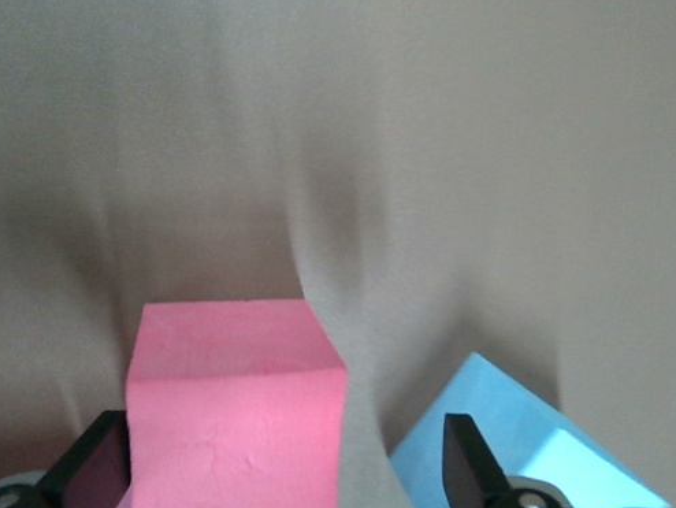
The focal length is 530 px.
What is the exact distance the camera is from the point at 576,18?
0.201 metres

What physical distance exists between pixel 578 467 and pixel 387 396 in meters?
0.075

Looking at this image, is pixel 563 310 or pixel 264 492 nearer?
pixel 264 492

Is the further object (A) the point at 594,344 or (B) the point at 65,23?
(A) the point at 594,344

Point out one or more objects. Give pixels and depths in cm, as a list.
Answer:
- reddish-pink block [236, 426]: 13.9 cm

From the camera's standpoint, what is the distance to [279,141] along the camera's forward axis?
186 mm

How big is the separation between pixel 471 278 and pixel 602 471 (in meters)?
0.081

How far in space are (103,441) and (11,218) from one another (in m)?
0.087

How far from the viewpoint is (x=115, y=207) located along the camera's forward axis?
0.179m

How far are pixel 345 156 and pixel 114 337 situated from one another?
0.106 m

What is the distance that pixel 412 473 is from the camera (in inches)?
8.48

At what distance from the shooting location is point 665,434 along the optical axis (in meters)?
0.263

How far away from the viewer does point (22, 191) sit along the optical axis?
0.170m

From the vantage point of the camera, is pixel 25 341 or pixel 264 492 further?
pixel 25 341

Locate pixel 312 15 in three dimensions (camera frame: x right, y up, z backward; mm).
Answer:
(-9, 81, -179)

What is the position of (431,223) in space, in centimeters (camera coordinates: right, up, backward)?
(3.6, 1.2, -20.8)

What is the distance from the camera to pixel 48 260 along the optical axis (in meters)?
0.178

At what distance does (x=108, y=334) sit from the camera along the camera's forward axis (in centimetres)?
18.9
